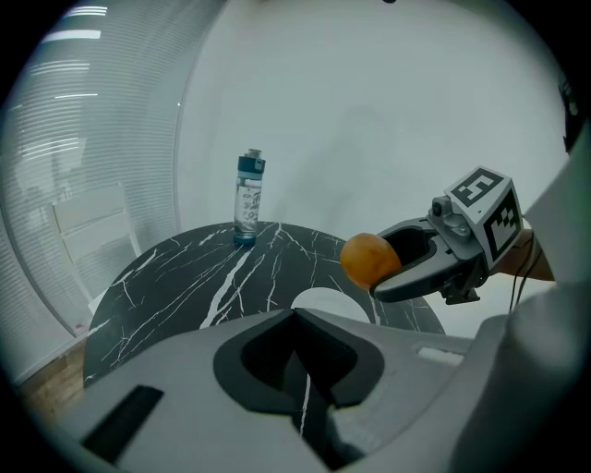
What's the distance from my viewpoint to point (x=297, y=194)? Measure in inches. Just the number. 27
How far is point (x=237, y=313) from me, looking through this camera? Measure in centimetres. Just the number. 21
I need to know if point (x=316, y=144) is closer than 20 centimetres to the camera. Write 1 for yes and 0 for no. 0
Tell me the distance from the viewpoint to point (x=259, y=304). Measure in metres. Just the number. 0.24
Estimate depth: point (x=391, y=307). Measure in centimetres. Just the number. 28
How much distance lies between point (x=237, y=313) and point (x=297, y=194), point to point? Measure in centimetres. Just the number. 60
